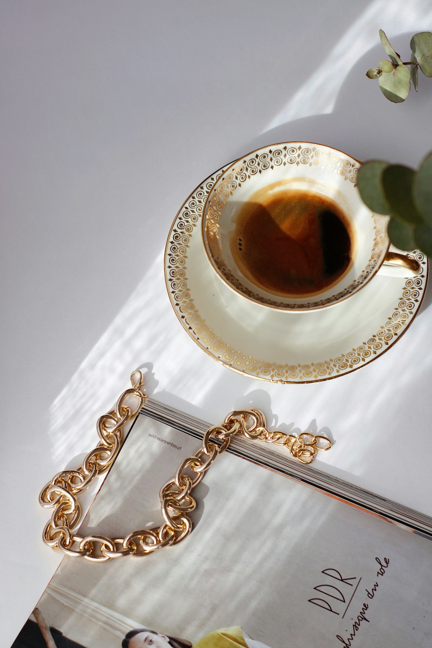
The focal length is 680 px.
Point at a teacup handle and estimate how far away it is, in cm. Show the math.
Position in the image: (399, 265)
Edge pixels: (382, 264), (421, 268)
Apparent size = sqrt((421 - 382)^2 + (268 - 264)^2) = 39 px
Physical size: about 2.0 cm
Depth = focal length * physical size / apparent size = 680 * 2.0 / 39 = 34.9 cm
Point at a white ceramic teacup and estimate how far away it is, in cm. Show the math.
Position in the image: (305, 255)
Edge pixels: (208, 198), (417, 270)
Apparent size = sqrt((417 - 208)^2 + (270 - 198)^2) = 221 px
Physical size: about 12.6 cm
Depth = focal length * physical size / apparent size = 680 * 12.6 / 221 = 38.8 cm
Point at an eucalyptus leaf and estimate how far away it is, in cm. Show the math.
Position in the image: (401, 193)
Edge pixels: (392, 164), (409, 223)
Apparent size = sqrt((409 - 392)^2 + (223 - 164)^2) = 61 px
Physical size: about 2.2 cm
Depth = focal length * physical size / apparent size = 680 * 2.2 / 61 = 24.5 cm
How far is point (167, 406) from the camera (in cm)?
39.8
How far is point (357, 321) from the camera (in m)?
0.378
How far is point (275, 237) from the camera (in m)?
0.400
